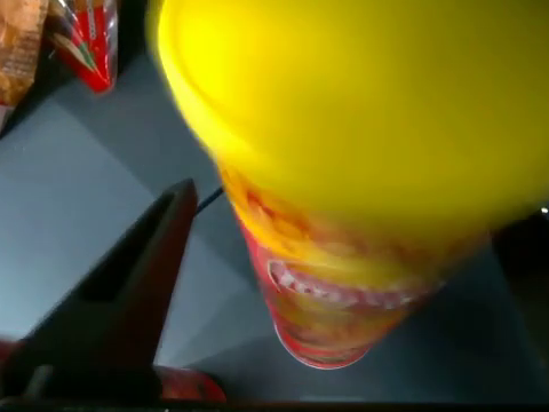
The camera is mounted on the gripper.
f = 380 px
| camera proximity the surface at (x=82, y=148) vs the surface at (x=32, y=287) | the surface at (x=32, y=287) |
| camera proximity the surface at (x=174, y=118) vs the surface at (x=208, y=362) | the surface at (x=208, y=362) |
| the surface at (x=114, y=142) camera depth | 0.324 metres |
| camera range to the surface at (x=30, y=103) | 0.352 metres |
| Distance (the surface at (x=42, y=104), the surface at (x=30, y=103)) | 0.011 metres |
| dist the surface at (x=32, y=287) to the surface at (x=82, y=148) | 0.118 metres |
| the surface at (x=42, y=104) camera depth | 0.351 metres |
